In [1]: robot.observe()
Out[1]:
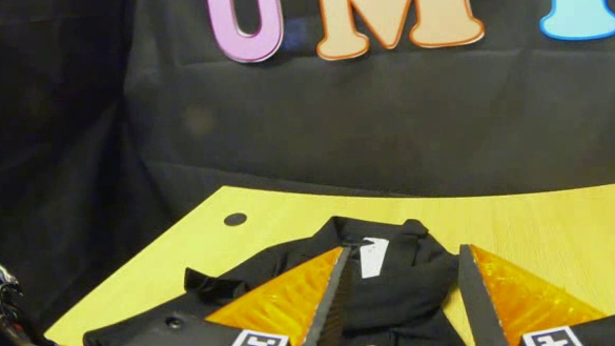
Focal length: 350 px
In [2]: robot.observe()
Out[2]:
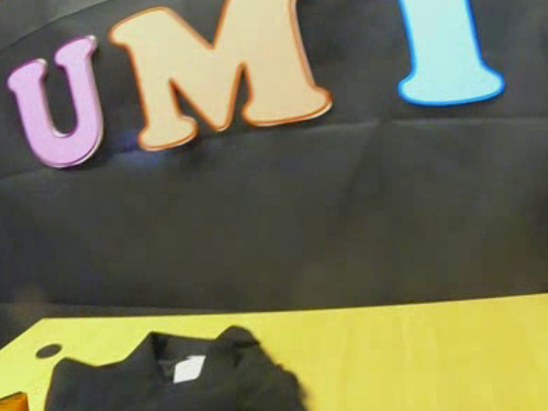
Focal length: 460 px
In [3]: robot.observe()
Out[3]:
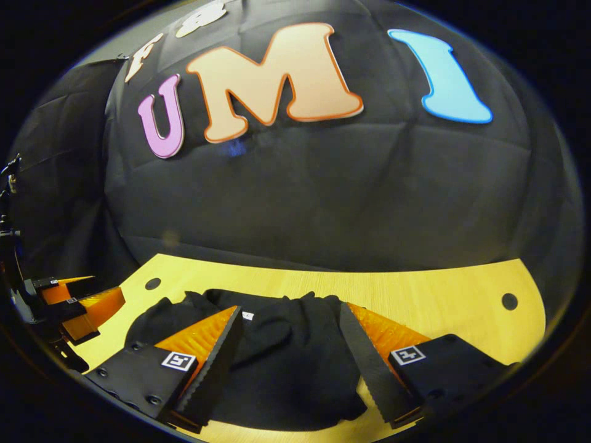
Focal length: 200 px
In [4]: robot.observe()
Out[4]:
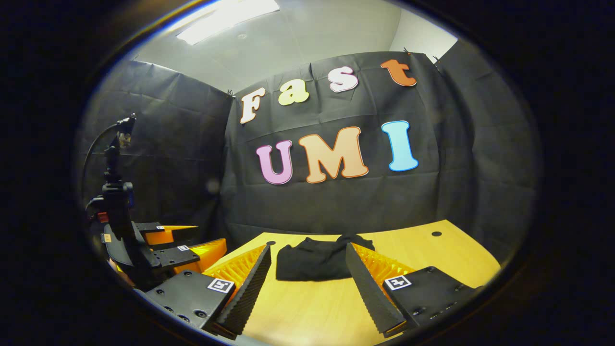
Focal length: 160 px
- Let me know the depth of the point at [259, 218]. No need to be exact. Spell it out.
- Forty-four inches.
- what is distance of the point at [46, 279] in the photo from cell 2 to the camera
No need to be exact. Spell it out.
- Forty inches.
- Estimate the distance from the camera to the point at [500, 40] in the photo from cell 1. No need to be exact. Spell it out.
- Twenty-two inches.
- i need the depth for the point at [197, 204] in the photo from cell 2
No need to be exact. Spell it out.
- Thirty-four inches.
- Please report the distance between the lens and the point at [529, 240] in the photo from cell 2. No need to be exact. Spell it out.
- Twenty-seven inches.
